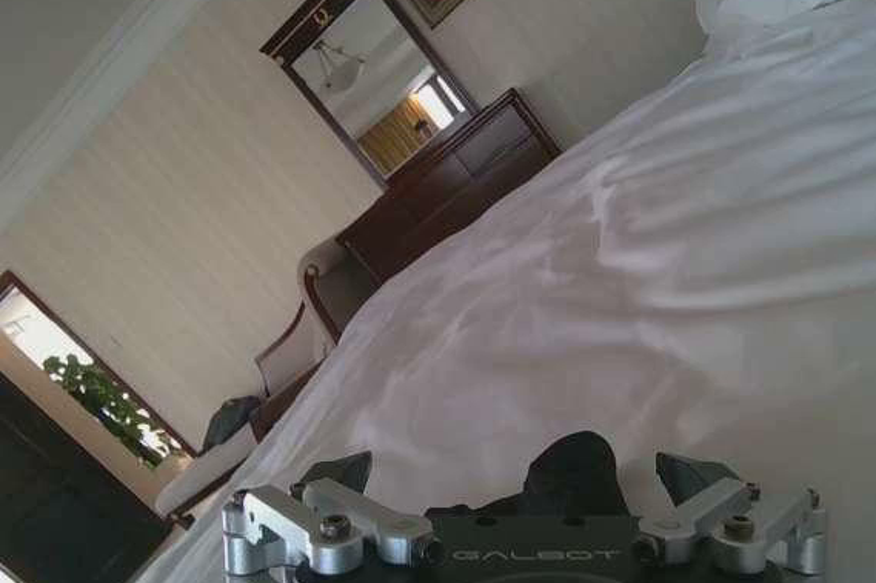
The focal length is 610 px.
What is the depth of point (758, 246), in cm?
33.4
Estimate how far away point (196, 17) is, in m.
3.243
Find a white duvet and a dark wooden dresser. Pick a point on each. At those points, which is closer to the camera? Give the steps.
White duvet: pixel (741, 279), depth ≈ 32.5 cm
Dark wooden dresser: pixel (501, 148), depth ≈ 286.8 cm
Comparison: 32.5 < 286.8
Closer: white duvet
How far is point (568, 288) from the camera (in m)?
0.496
